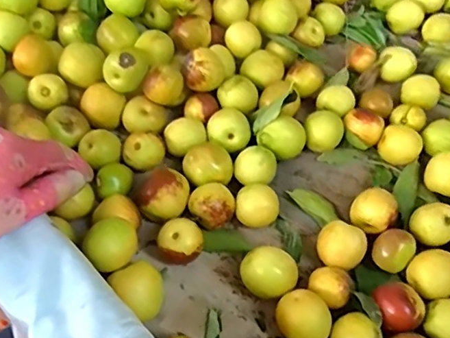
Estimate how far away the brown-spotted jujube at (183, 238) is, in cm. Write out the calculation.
Endpoints: (156, 240), (203, 240)
True size: about 3.6 cm
Apparent size = 203 - 156 = 47 px
Focal length: about 500 px
Distance = focal length * true size / apparent size = 500 * 3.6 / 47 = 38.3 cm
